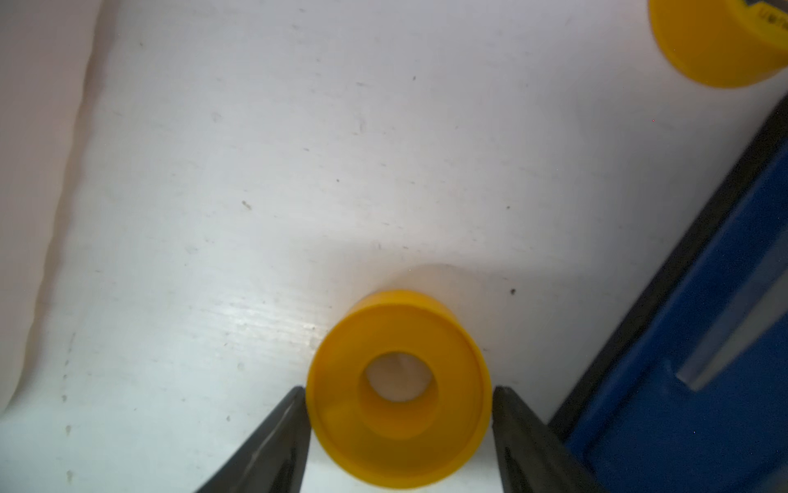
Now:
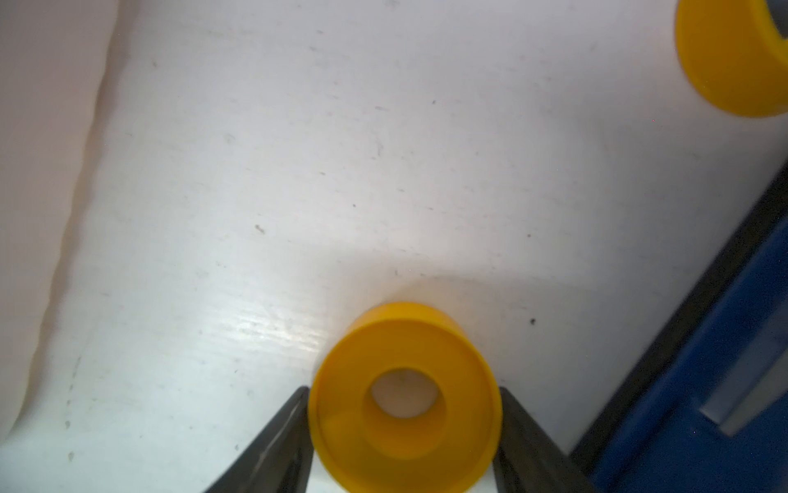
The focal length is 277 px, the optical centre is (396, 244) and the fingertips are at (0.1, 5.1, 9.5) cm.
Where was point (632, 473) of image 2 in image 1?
[608, 433]
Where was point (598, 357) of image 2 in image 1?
[577, 326]
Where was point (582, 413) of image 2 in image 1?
[563, 380]
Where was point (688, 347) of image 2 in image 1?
[662, 313]
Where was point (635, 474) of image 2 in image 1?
[611, 435]
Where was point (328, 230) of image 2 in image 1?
[313, 205]
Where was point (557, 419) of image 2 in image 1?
[539, 387]
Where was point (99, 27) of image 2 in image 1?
[84, 5]
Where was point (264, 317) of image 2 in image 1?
[252, 291]
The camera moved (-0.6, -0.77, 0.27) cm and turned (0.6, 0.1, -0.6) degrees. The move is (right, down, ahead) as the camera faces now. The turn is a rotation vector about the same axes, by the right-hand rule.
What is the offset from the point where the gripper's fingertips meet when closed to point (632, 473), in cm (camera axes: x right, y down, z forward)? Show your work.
Match in image 1: (608, 433)
Lens distortion: small
Without the rotation = (608, 433) rotated by (-0.6, -0.1, 0.6) degrees = (607, 439)
Parallax in y = 439 - 473 = -34 px
Pixels from centre = 439 - 244 = 195 px
Depth = (focal length · move down - pixels from centre · move ahead) / parallax = (277 · (-0.77) - 195 · 0.27) / (-34) = (-213.29 - 52.65) / (-34) = -265.94 / (-34) = 7.8 cm
Right of the camera ≈ 6.7 cm
Down from the camera ≈ 6.0 cm
Offset = (right, down, depth) - fingertips = (6.7, 6.0, 7.8) - (0.1, 5.1, 9.5) = (6.6, 0.9, -1.7) cm
Would closing now pinch that exact spot? no
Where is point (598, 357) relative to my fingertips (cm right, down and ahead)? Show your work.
Match in image 1: (577, 326)
Lens distortion: small
Without the rotation = (577, 326) rotated by (-0.6, -0.1, 0.6) degrees = (576, 331)
Parallax in y = 331 - 357 = -26 px
Pixels from centre = 331 - 244 = 87 px
Depth = (focal length · move down - pixels from centre · move ahead) / parallax = (277 · (-0.77) - 87 · 0.27) / (-26) = (-213.29 - 23.49) / (-26) = -236.78 / (-26) = 9.1 cm
Right of the camera ≈ 6.6 cm
Down from the camera ≈ 3.5 cm
Offset = (right, down, depth) - fingertips = (6.6, 3.5, 9.1) - (0.1, 5.1, 9.5) = (6.5, -1.6, -0.4) cm
Would closing now pinch that exact spot? no
